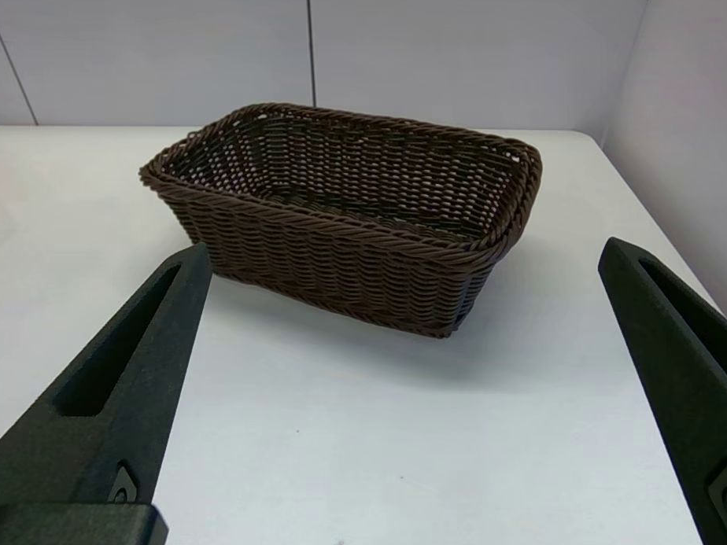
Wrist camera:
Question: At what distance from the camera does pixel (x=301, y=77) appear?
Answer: That's 64.6 cm.

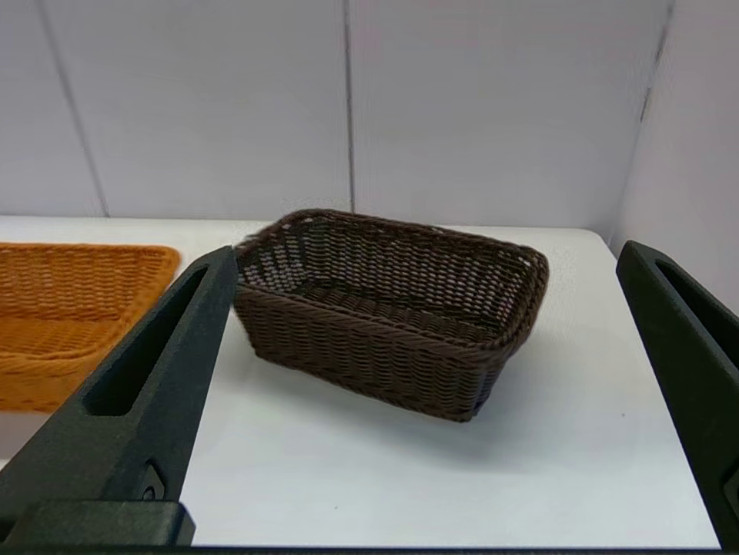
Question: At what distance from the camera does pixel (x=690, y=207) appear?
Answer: That's 51.6 cm.

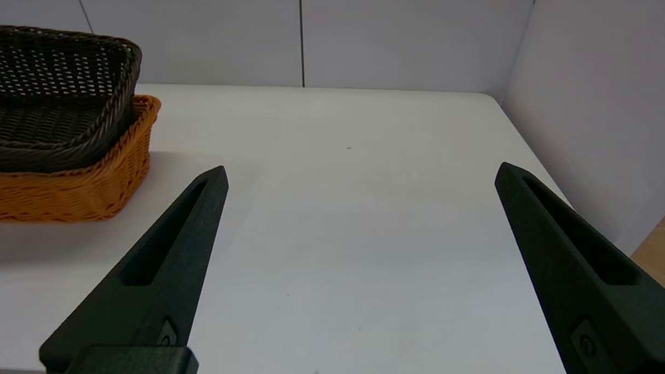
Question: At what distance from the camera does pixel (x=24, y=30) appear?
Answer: That's 44.6 cm.

